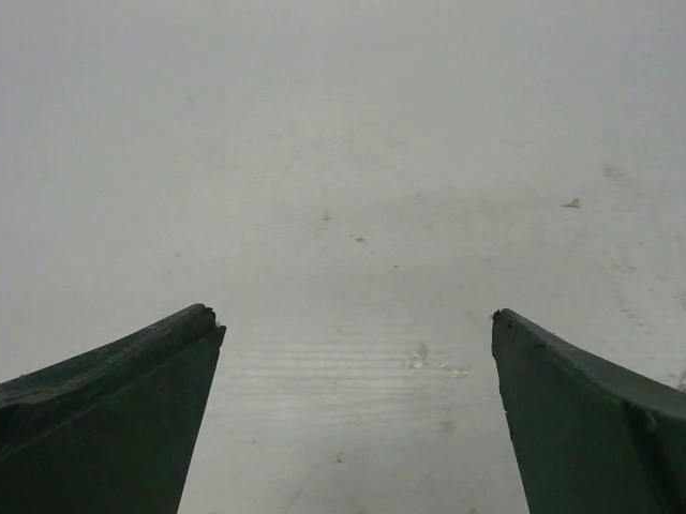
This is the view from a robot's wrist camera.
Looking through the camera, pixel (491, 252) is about 28.8 centimeters away.
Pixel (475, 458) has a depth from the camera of 24.9 centimeters.
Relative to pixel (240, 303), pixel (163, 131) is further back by 4.6 centimeters.
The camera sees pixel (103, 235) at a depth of 30.9 centimeters.
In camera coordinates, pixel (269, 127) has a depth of 32.9 centimeters.
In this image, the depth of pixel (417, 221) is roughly 29.9 centimeters.
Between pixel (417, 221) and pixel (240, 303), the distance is 12.3 centimeters.
